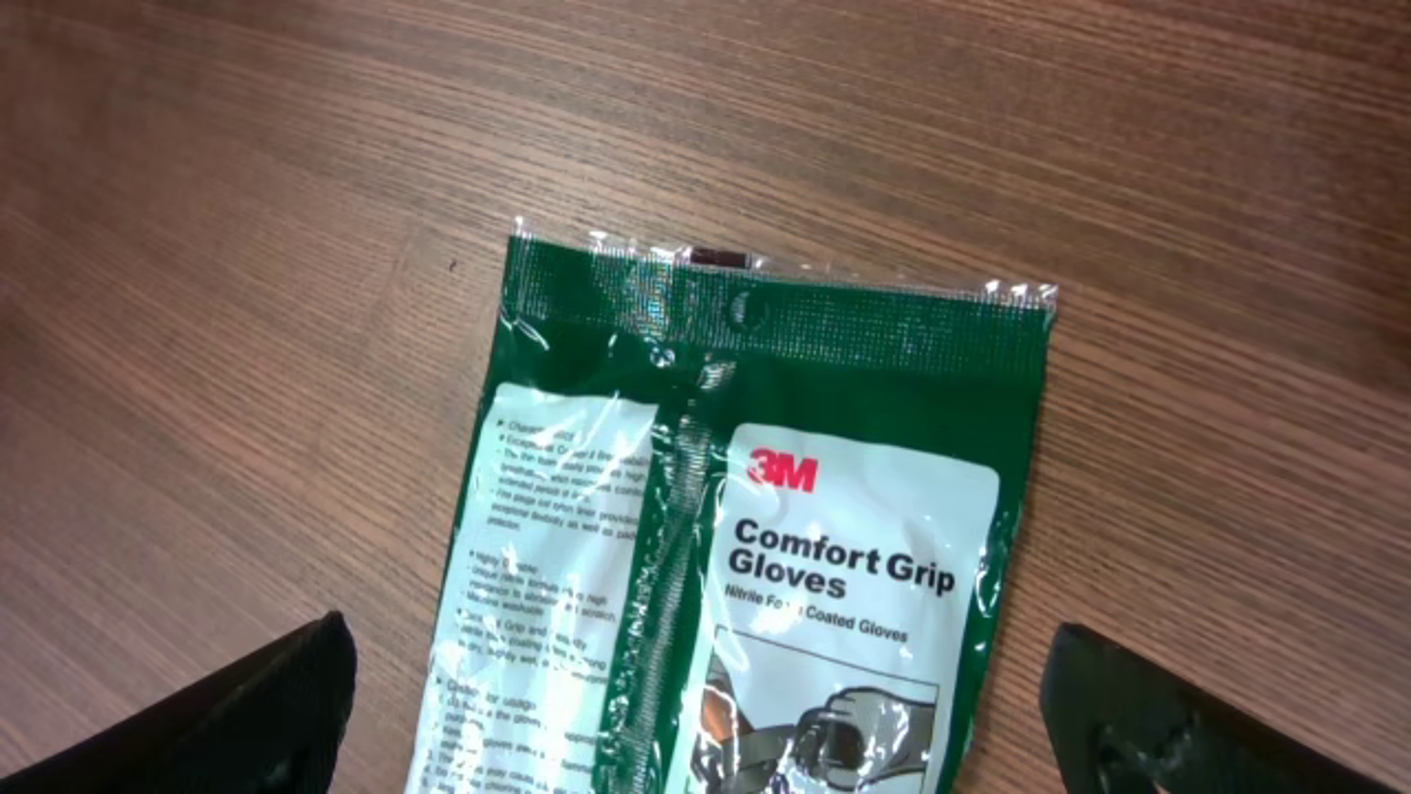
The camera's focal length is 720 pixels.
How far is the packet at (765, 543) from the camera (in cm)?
17.8
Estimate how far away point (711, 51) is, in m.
0.200
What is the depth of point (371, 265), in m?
0.225
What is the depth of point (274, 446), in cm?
22.7
